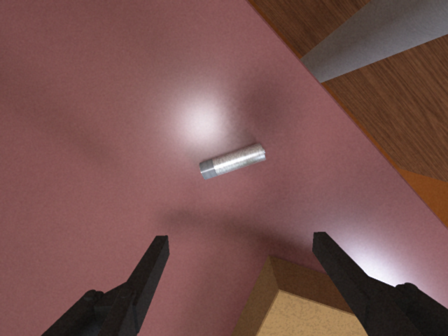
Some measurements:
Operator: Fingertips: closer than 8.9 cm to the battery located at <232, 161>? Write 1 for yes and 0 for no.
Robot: 1
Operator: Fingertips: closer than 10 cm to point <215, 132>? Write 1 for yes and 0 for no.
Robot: 1
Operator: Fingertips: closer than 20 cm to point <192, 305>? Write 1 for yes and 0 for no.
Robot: 1
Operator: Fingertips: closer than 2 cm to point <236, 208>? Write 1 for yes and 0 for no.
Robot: 0
